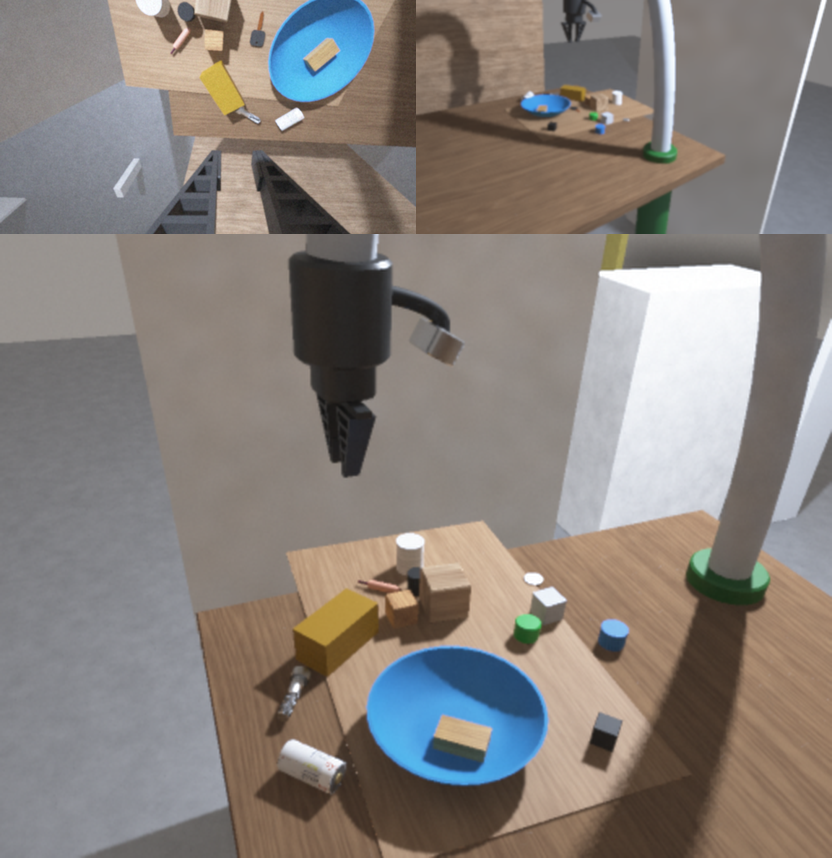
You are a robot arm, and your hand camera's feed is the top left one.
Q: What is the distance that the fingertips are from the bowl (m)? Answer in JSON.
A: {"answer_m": 0.254}
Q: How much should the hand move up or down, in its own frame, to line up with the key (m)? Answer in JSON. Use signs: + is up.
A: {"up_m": 0.080}
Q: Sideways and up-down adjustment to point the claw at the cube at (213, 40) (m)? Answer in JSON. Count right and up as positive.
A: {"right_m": -0.024, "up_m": 0.071}
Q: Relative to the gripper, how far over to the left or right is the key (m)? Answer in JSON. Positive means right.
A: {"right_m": 0.047}
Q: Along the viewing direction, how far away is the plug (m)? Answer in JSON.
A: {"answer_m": 0.248}
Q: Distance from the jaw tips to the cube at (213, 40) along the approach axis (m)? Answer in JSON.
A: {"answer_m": 0.177}
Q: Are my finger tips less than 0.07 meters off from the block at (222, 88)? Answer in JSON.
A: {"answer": false}
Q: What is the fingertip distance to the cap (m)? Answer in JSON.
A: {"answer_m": 0.217}
